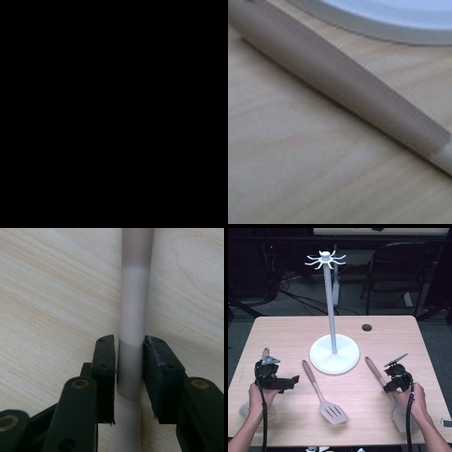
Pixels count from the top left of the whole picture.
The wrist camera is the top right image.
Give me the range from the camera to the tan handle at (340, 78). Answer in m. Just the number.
0.201
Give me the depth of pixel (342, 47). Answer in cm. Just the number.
22.8
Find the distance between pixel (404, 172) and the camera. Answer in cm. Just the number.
20.4
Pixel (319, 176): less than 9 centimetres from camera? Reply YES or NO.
NO
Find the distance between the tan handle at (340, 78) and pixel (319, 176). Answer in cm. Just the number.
4.1
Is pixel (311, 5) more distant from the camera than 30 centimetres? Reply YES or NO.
NO
